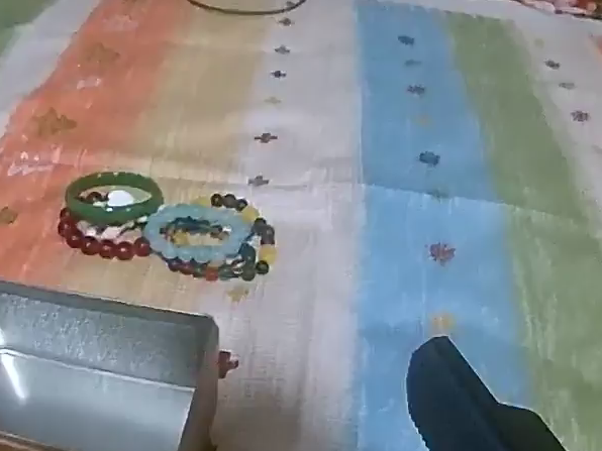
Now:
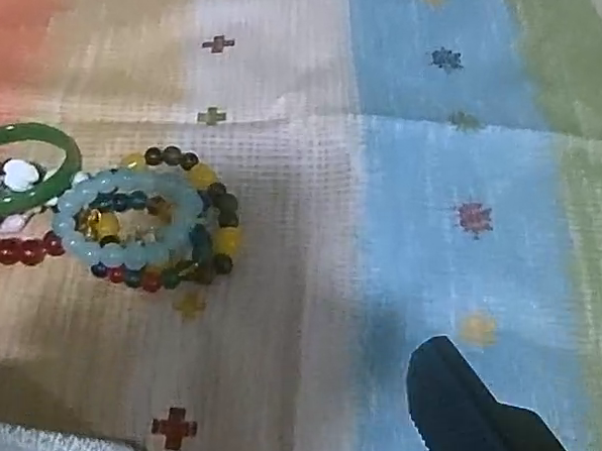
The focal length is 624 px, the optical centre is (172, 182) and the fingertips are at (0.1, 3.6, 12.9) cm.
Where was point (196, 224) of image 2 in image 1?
[245, 242]
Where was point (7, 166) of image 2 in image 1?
[110, 195]
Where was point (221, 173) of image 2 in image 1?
[264, 213]
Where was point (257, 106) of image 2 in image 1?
[291, 176]
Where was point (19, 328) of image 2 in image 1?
[111, 297]
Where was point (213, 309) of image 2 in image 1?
[254, 294]
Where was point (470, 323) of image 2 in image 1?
[436, 318]
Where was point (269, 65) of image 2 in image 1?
[301, 152]
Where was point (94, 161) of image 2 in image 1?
[173, 200]
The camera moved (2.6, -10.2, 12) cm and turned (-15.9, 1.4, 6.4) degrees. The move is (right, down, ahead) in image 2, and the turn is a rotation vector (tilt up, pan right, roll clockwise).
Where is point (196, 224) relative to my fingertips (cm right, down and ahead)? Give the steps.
In image 1: (245, 242)
Lens distortion: small
With the camera's turn undone = (245, 242) rotated by (15.9, -1.4, -6.4) degrees = (227, 60)
Disparity in y = 60 − 224 = -164 px
Pixels from centre = 60 − 182 = -122 px
Depth = (focal length × move down − pixels from centre × move ahead) / disparity = (624 × (-10.2) − (-122) × 12) / (-164) = (-6364.8 − (-1464)) / (-164) = -4900.8 / (-164) = 29.9 cm
Right of the camera = (x − centre x) × depth / focal length = (196 − 172) × 29.9 / 624 = 1.1 cm
Down from the camera = (y − centre y) × depth / focal length = (224 − 182) × 29.9 / 624 = 2.0 cm
From the fingertips = (right, down, depth) − fingertips = (1.1, 2.0, 29.9) − (0.1, 3.6, 12.9) = (1.0, -1.6, 17.0) cm
Would the fingertips close on that exact spot? no
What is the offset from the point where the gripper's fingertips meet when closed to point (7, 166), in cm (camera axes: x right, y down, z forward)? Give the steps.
In image 1: (110, 195)
Lens distortion: small
With the camera's turn undone = (110, 195) rotated by (15.9, -1.4, -6.4) degrees = (84, 26)
Disparity in y = 26 − 166 = -140 px
Pixels from centre = 26 − 182 = -156 px
Depth = (focal length × move down − pixels from centre × move ahead) / disparity = (624 × (-10.2) − (-156) × 12) / (-140) = (-6364.8 − (-1872)) / (-140) = -4492.8 / (-140) = 32.1 cm
Right of the camera ≈ -8.7 cm
Down from the camera ≈ -0.8 cm
From the fingertips = (right, down, depth) − fingertips = (-8.7, -0.8, 32.1) − (0.1, 3.6, 12.9) = (-8.8, -4.4, 19.2) cm
Would the fingertips close on that exact spot? no
